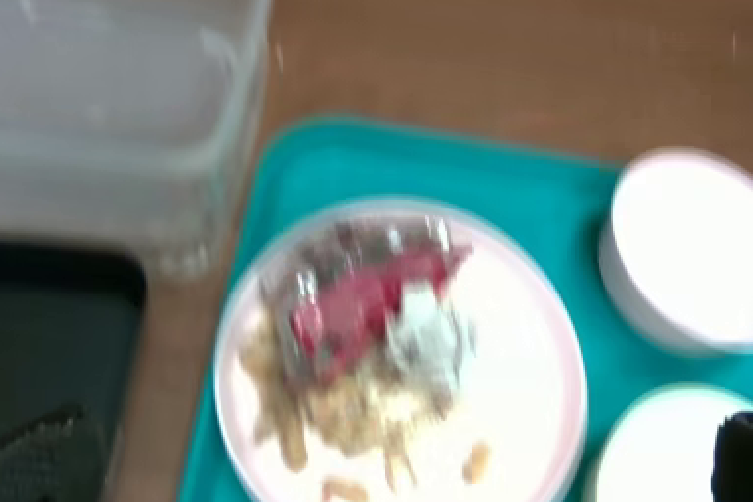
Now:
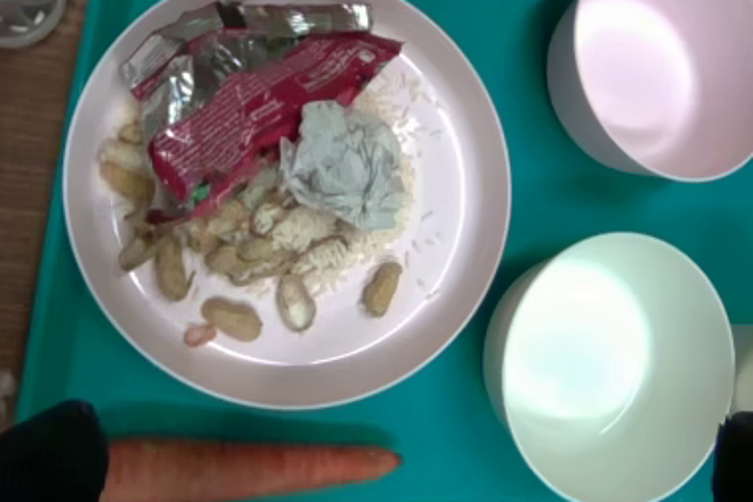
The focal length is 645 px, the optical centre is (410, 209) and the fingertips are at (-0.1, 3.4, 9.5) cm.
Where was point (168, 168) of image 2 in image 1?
[305, 330]
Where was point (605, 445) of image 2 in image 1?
out of view
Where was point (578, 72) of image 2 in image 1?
[620, 254]
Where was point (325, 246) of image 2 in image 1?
[424, 418]
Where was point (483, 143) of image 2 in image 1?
[552, 325]
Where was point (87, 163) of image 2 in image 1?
[232, 357]
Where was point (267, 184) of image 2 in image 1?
[374, 363]
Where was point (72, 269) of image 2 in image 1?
[216, 445]
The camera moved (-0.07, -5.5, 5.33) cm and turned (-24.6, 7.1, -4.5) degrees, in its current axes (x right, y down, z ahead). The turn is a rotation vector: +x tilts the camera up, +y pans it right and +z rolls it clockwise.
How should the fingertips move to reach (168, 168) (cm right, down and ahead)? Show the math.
In image 1: (305, 330)
Lens distortion: small
With the camera's turn undone = (305, 330) rotated by (24.6, -7.1, 4.5) degrees = (219, 35)
Disparity in y = 35 - 168 = -133 px
Pixels from centre = 35 - 209 = -174 px
Depth = (focal length * move down - pixels from centre * move ahead) / disparity = (645 * (-5.5) - (-174) * 5.33) / (-133) = (-3547.5 - (-927.42)) / (-133) = -2620.08 / (-133) = 19.7 cm
Right of the camera = (x - centre x) * depth / focal length = (168 - 410) * 19.7 / 645 = -7.4 cm
Down from the camera = (y - centre y) * depth / focal length = (168 - 209) * 19.7 / 645 = -1.3 cm
Offset = (right, down, depth) - fingertips = (-7.4, -1.3, 19.7) - (-0.1, 3.4, 9.5) = (-7.3, -4.7, 10.2) cm
Between the fingers? no
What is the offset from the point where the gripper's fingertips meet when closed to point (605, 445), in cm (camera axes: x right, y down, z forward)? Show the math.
In image 1: out of view, so can't triangulate
Depth ≈ 30.8 cm
Right of the camera ≈ 9.4 cm
Down from the camera ≈ 11.4 cm
Offset = (right, down, depth) - fingertips = (9.4, 11.4, 30.8) - (-0.1, 3.4, 9.5) = (9.5, 8.0, 21.3) cm
Between the fingers? no
